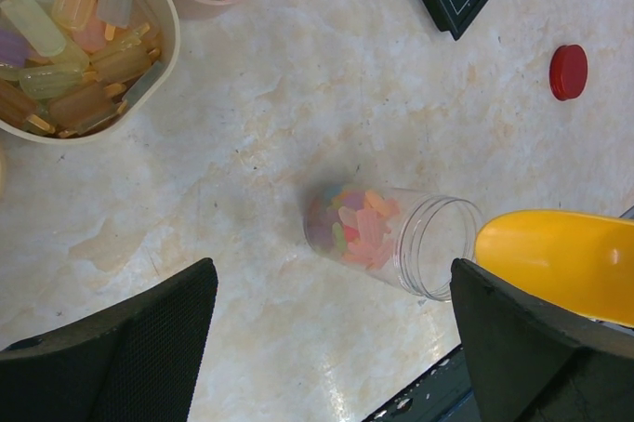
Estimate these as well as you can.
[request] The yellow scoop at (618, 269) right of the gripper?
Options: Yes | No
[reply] Yes
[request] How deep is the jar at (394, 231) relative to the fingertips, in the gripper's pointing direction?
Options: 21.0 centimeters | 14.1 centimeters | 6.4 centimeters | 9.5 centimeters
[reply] 6.4 centimeters
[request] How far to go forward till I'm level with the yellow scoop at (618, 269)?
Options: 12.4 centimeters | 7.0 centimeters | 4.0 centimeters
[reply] 4.0 centimeters
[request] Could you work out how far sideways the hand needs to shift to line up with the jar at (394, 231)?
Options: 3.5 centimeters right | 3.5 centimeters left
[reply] 3.5 centimeters right
